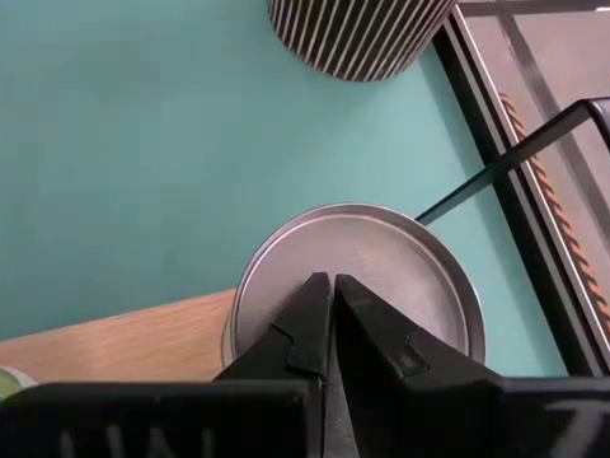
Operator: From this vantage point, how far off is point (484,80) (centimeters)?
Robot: 29.9 cm, roughly.
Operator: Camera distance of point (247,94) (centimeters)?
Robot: Roughly 27.2 cm.
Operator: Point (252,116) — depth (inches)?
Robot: 10.6 in or so.
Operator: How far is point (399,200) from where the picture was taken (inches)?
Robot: Around 10.8 in.
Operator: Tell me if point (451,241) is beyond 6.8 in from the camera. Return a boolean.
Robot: true
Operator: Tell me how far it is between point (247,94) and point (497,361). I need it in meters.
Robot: 0.231 m or so.
